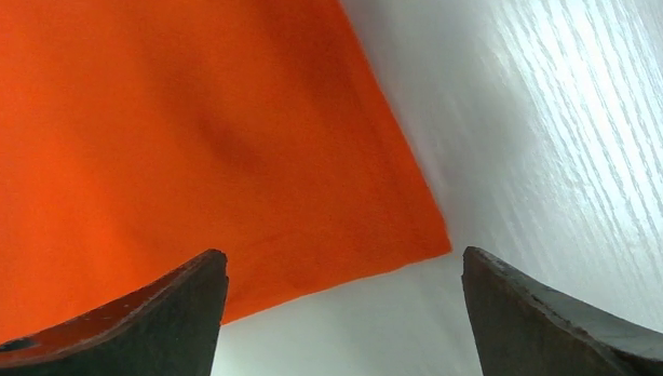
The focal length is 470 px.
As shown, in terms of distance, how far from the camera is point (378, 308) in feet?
0.64

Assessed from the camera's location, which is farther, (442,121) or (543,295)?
(442,121)

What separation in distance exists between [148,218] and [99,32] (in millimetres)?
79

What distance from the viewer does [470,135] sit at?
163 millimetres

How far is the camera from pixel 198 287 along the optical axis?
0.395 ft

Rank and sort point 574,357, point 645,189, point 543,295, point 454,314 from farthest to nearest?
point 454,314, point 645,189, point 543,295, point 574,357

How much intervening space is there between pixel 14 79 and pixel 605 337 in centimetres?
23.6

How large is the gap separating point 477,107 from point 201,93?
105 millimetres

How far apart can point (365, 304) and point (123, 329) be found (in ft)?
0.41

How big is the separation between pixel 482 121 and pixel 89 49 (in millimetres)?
157

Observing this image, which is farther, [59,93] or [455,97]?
[59,93]

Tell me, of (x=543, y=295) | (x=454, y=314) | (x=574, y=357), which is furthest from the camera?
(x=454, y=314)

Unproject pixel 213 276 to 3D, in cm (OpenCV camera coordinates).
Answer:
(-3.4, 2.5, 13.4)

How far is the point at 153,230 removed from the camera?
8.31 inches

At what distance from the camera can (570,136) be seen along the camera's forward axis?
0.15m

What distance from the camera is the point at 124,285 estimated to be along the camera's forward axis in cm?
22.4

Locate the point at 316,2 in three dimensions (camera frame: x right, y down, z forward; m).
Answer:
(-0.005, -0.064, 0.164)

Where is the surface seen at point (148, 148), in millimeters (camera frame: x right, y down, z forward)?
(-77, -17, 199)

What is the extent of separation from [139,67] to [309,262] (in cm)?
10.4

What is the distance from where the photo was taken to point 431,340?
0.630 feet

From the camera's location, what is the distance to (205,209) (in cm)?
20.0

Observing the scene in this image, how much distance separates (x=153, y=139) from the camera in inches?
7.75

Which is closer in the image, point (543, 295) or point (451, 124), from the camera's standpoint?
point (543, 295)
